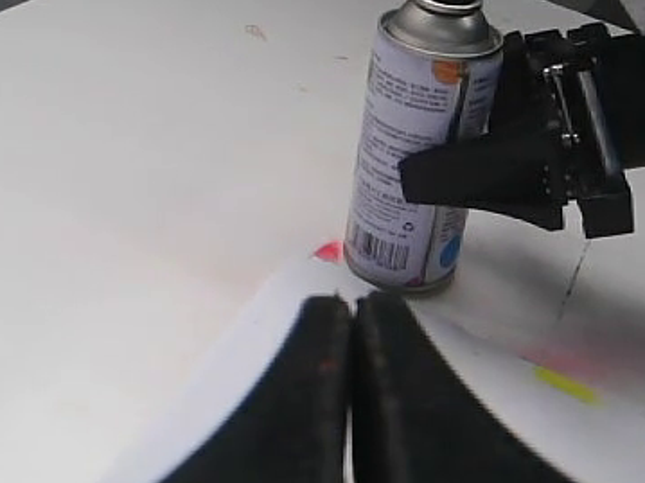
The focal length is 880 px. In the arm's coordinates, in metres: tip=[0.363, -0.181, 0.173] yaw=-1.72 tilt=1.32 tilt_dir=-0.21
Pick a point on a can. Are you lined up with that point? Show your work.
Can: pixel (396, 115)
Where the gripper would land, going straight down: below the picture
Offset right in the picture ≈ 0.049 m
Offset up in the picture ≈ 0.254 m
Picture right, in the arm's axes = (cos(yaw), sin(yaw)) = (cos(-1.72), sin(-1.72)) = (-0.149, -0.989)
Picture up, in the arm's axes = (-sin(yaw), cos(yaw)) = (0.989, -0.149)
Move = offset right × picture right + offset up × picture up = 0.049 × (-0.149, -0.989) + 0.254 × (0.989, -0.149) = (0.244, -0.086) m
Goal = tip + move = (0.363, -0.181) + (0.244, -0.086) = (0.607, -0.267) m
Distance to move = √(0.244² + (-0.086)²) = 0.259 m
Lined up (within 0.02 m)? 0.259 ≥ 0.02, so no
